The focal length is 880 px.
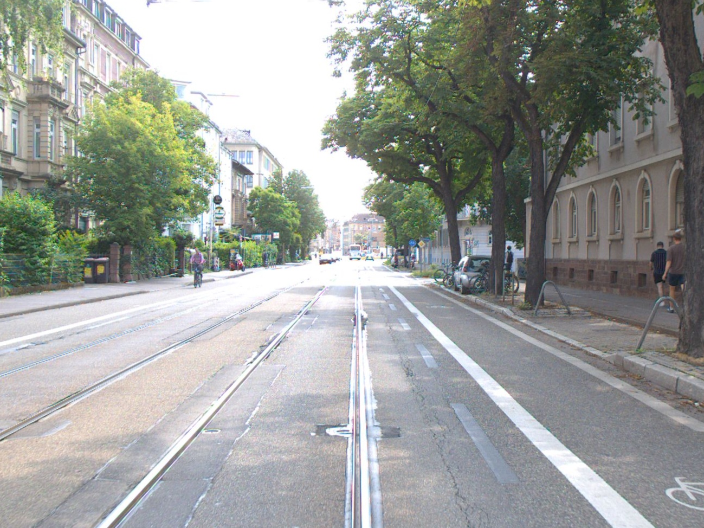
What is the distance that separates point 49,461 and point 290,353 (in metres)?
6.95

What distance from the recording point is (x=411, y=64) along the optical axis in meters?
29.0

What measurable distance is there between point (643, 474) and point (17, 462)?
14.9 ft

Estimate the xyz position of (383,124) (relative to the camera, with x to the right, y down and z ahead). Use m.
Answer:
(1.40, -5.91, 38.87)

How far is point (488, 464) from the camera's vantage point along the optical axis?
6.46 meters

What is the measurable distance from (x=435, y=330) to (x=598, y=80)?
25.2 ft

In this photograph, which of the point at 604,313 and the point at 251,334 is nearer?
the point at 251,334

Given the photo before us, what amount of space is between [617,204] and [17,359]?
76.5ft

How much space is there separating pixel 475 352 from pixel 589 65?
9419 mm

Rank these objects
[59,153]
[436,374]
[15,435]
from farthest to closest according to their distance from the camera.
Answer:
[59,153], [436,374], [15,435]

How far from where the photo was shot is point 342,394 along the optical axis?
9.59 metres

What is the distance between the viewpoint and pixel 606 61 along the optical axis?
21.0m

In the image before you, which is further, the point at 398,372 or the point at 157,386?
the point at 398,372

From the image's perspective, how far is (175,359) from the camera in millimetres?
12495

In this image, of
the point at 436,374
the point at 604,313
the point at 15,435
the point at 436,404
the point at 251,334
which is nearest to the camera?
the point at 15,435

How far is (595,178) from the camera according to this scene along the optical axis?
1291 inches

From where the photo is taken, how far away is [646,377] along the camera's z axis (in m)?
11.5

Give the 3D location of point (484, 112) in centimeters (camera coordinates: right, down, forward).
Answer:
(451, -490, 2944)

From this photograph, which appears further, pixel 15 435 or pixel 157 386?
pixel 157 386

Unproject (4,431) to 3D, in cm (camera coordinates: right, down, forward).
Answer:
(-304, 140, 778)

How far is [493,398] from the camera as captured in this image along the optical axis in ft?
31.2

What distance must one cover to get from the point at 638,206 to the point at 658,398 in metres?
19.2

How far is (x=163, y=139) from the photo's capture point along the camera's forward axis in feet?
151
